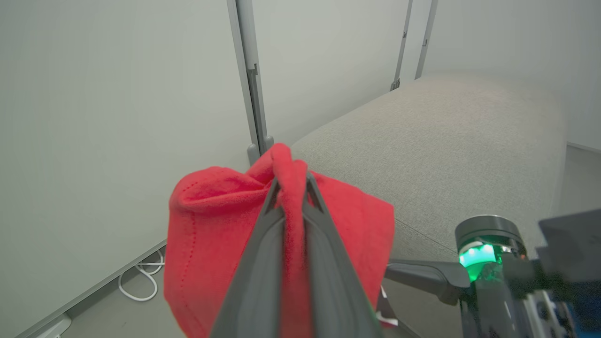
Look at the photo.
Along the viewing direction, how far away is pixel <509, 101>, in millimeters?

707 mm from the camera.

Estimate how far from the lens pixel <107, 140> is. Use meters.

That's 0.49 m.

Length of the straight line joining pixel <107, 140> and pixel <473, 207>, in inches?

Somewhere around 29 in.

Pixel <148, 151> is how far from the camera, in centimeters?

Depth: 57 cm.

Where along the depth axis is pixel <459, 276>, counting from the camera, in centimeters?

Maybe 14 cm.

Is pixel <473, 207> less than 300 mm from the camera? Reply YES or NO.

NO

